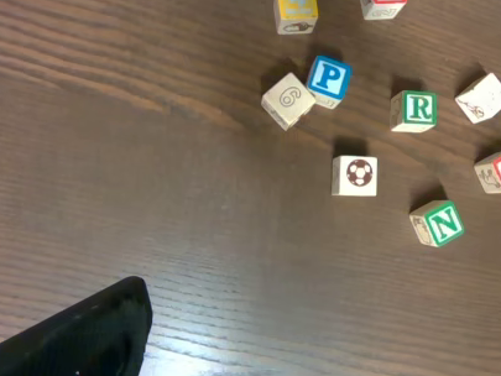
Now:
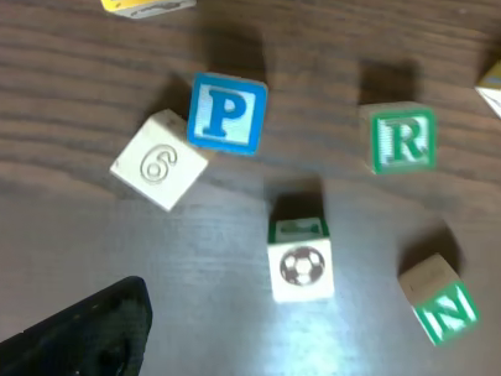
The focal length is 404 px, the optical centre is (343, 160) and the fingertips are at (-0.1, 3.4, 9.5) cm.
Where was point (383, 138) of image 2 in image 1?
[409, 104]
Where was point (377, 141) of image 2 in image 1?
[406, 105]
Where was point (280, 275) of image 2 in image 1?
[346, 176]
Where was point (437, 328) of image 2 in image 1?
[437, 233]
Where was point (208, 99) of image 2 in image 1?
[322, 68]
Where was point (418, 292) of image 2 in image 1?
[425, 210]
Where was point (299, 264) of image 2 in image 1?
[358, 170]
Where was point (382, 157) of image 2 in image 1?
[408, 115]
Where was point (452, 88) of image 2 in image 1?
[441, 98]
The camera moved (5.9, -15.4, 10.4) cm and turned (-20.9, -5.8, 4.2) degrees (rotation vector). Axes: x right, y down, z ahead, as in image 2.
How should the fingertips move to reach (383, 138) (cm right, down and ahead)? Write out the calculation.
Match in image 1: (409, 104)
Lens distortion: small
Without the rotation = (409, 104) rotated by (20.9, 5.8, -4.2) degrees = (453, -73)
Parallax in y = -73 − 138 = -211 px
Pixels from centre = -73 − 160 = -233 px
Depth = (focal length × move down − pixels from centre × move ahead) / parallax = (404 × (-15.4) − (-233) × 10.4) / (-211) = (-6221.6 − (-2423.2)) / (-211) = -3798.4 / (-211) = 18.0 cm
Right of the camera = (x − centre x) × depth / focal length = (383 − 343) × 18.0 / 404 = 1.8 cm
Down from the camera = (y − centre y) × depth / focal length = (138 − 160) × 18.0 / 404 = -1.0 cm
Offset = (right, down, depth) − fingertips = (1.8, -1.0, 18.0) − (-0.1, 3.4, 9.5) = (1.9, -4.4, 8.5) cm
Between the fingers? no
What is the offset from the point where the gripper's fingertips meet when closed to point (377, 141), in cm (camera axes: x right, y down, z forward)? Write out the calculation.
Match in image 1: (406, 105)
Lens distortion: small
Without the rotation = (406, 105) rotated by (20.9, 5.8, -4.2) degrees = (450, -71)
Parallax in y = -71 − 141 = -212 px
Pixels from centre = -71 − 160 = -231 px
Depth = (focal length × move down − pixels from centre × move ahead) / parallax = (404 × (-15.4) − (-231) × 10.4) / (-212) = (-6221.6 − (-2402.4)) / (-212) = -3819.2 / (-212) = 18.0 cm
Right of the camera = (x − centre x) × depth / focal length = (377 − 343) × 18.0 / 404 = 1.5 cm
Down from the camera = (y − centre y) × depth / focal length = (141 − 160) × 18.0 / 404 = -0.8 cm
Offset = (right, down, depth) − fingertips = (1.5, -0.8, 18.0) − (-0.1, 3.4, 9.5) = (1.6, -4.2, 8.5) cm
Between the fingers? no
